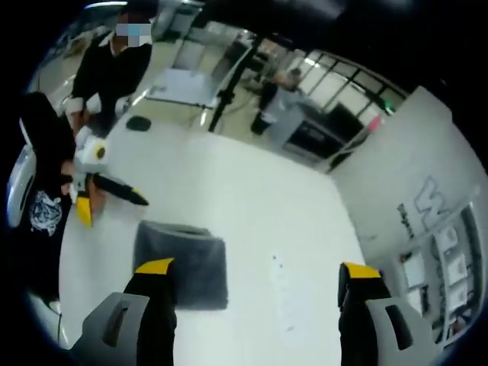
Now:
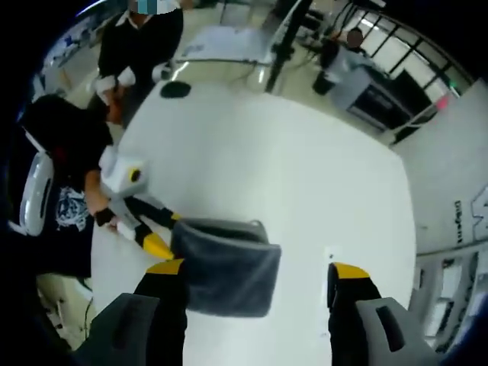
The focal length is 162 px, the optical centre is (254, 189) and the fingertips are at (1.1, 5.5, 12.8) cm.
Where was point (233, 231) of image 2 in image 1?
[189, 233]
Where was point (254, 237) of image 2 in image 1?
[205, 235]
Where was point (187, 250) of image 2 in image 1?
[150, 245]
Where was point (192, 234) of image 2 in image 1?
[155, 230]
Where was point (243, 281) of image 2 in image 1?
[201, 275]
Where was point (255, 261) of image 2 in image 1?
[209, 256]
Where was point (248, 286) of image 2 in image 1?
[206, 280]
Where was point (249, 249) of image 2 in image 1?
[203, 243]
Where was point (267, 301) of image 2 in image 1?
[225, 295]
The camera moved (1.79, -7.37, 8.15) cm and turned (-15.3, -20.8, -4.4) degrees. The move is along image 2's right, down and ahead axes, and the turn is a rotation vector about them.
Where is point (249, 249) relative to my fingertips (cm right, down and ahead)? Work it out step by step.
Match in image 1: (203, 243)
Lens distortion: small
Corrected for the turn = (203, 243) rotated by (15.3, 20.8, 4.4) degrees = (263, 195)
Disparity in y = 195 - 249 = -54 px
Pixels from centre = 195 - 189 = 6 px
Depth = (focal length * move down - pixels from centre * move ahead) / disparity = (162 * (-7.37) - 6 * 8.15) / (-54) = (-1193.94 - 48.9) / (-54) = -1242.84 / (-54) = 23.0 cm
Right of the camera ~ -0.8 cm
Down from the camera ~ 8.9 cm
From the fingertips = (right, down, depth) - fingertips = (-0.8, 8.9, 23.0) - (1.1, 5.5, 12.8) = (-1.9, 3.4, 10.2) cm
Would the fingertips close on that exact spot? no
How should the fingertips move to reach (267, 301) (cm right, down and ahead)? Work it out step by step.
Match in image 1: (225, 295)
Lens distortion: too large to triangulate
Estimated depth ~ 22.8 cm
Right of the camera ~ 2.2 cm
Down from the camera ~ 19.1 cm
From the fingertips = (right, down, depth) - fingertips = (2.2, 19.1, 22.8) - (1.1, 5.5, 12.8) = (1.1, 13.6, 10.0) cm
Would the fingertips close on that exact spot? no
